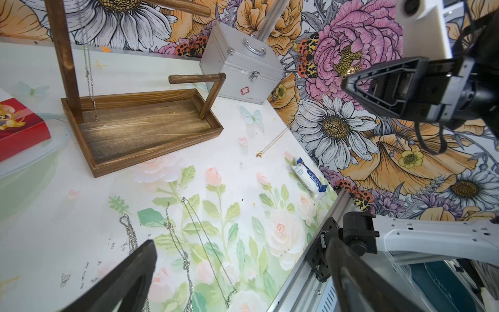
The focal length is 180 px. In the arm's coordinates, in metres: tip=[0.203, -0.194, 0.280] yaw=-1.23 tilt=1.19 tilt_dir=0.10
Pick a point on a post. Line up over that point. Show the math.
Post: pixel (56, 12)
Where the gripper would land: (158, 279)
Gap right in the picture ~ -0.215 m
Gap up in the picture ~ 0.243 m
Picture right, in the arm's axes = (cos(yaw), sin(yaw)) = (cos(-1.23), sin(-1.23)) = (0.334, -0.942)
Picture up, in the arm's axes = (-sin(yaw), cos(yaw)) = (0.942, 0.334)
Move = gap right * picture right + gap up * picture up = -0.215 * (0.334, -0.942) + 0.243 * (0.942, 0.334) = (0.157, 0.284) m
Goal = tip + move = (0.203, -0.194) + (0.157, 0.284) = (0.360, 0.090) m
Distance to move = sqrt(0.157**2 + 0.284**2) = 0.325 m
Lined up before moving (within 0.02 m)? 0.325 >= 0.02, so no
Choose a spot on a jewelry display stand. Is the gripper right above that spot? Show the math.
Jewelry display stand: pixel (146, 125)
Where the gripper would land: (158, 279)
Gap right in the picture ~ -0.103 m
Gap up in the picture ~ 0.286 m
Picture right, in the arm's axes = (cos(yaw), sin(yaw)) = (cos(-1.23), sin(-1.23)) = (0.334, -0.942)
Picture up, in the arm's axes = (-sin(yaw), cos(yaw)) = (0.942, 0.334)
Move = gap right * picture right + gap up * picture up = -0.103 * (0.334, -0.942) + 0.286 * (0.942, 0.334) = (0.235, 0.193) m
Goal = tip + move = (0.203, -0.194) + (0.235, 0.193) = (0.438, -0.001) m
Distance to move = sqrt(0.235**2 + 0.193**2) = 0.304 m
Lined up (within 0.02 m)? 0.304 >= 0.02, so no
